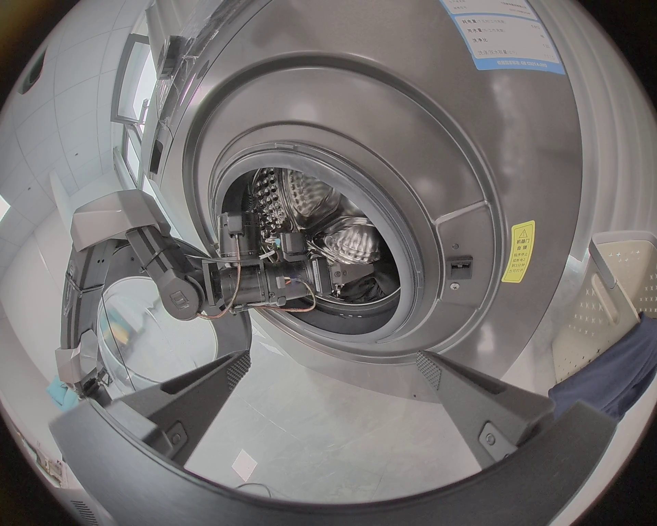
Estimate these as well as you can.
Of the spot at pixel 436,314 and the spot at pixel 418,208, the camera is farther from the spot at pixel 436,314.
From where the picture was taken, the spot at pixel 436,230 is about 124 millimeters away.
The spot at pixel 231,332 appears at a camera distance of 353 millimeters.
